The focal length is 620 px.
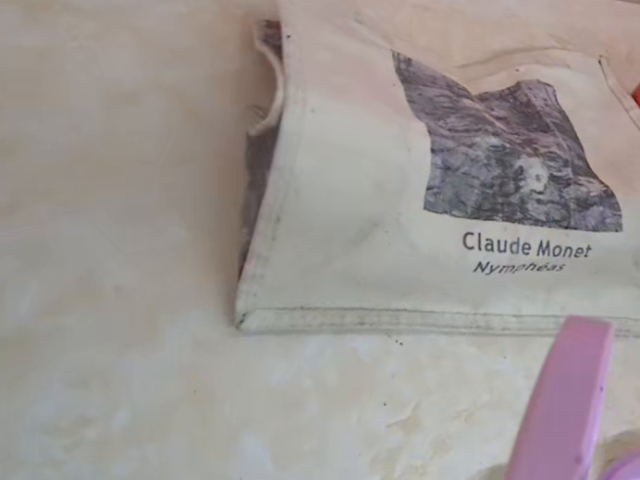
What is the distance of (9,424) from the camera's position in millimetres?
379

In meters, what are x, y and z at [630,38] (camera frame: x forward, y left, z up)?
(0.671, -0.371, 0.229)

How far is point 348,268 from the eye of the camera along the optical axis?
0.403m

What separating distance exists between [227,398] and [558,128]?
0.300 m

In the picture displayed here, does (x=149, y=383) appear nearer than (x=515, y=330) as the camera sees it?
Yes

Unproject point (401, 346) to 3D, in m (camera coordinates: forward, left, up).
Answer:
(0.436, -0.059, -0.068)

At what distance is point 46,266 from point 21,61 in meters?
0.142

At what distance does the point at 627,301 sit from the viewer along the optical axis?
0.482 meters

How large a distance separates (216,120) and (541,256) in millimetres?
252

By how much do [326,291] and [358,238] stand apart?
0.140ft

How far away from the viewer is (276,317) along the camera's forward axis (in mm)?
415

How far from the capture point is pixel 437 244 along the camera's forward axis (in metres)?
0.400

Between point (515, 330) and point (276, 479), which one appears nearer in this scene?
point (276, 479)

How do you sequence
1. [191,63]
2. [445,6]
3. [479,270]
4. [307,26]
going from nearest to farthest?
[479,270] < [307,26] < [191,63] < [445,6]

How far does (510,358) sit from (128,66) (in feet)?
1.110

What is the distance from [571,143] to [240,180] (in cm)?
25.1

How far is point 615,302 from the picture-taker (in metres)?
0.479

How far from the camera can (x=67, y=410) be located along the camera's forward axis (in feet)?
1.269

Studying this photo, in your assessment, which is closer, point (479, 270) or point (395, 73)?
point (479, 270)

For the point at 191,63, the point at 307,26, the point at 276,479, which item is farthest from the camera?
the point at 191,63

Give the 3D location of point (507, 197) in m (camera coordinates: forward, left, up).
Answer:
(0.414, -0.129, 0.027)

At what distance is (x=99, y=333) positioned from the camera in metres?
0.406

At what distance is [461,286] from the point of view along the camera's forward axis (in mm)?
423
